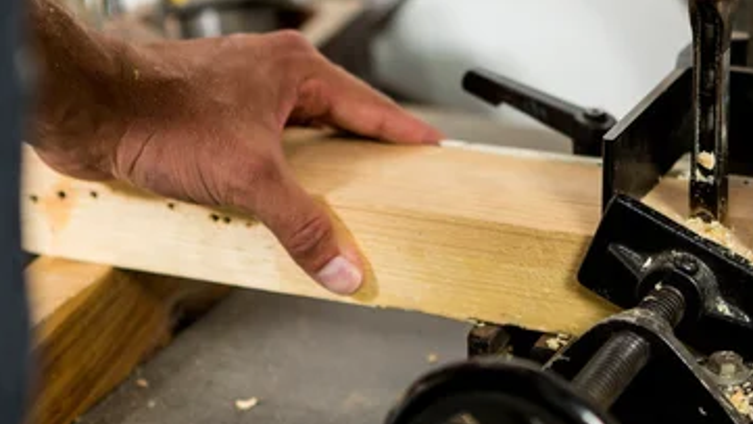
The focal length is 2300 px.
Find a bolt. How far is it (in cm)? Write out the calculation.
Location: (626, 349)
Endpoints: (589, 397), (676, 289)
Span in the image = sqrt((676 - 589)**2 + (397 - 289)**2) = 139 px
Physical span ~ 6.3 cm
Distance = focal length * physical span / span in the image = 2300 * 6.3 / 139 = 104.2 cm
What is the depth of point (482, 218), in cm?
118.6
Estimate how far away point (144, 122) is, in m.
1.23
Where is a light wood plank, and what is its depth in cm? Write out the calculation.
Location: (386, 212)
Endpoints: (23, 218), (681, 199)
Span in the image = sqrt((681 - 23)**2 + (218 - 199)**2) = 658 px
Physical span ~ 35.0 cm
Distance = focal length * physical span / span in the image = 2300 * 35.0 / 658 = 122.3 cm
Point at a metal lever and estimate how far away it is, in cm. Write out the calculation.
Location: (543, 109)
Endpoints: (464, 76), (603, 136)
Span in the image = sqrt((603 - 464)**2 + (136 - 76)**2) = 151 px
Physical span ~ 8.6 cm
Distance = focal length * physical span / span in the image = 2300 * 8.6 / 151 = 131.0 cm
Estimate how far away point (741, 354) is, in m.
1.12
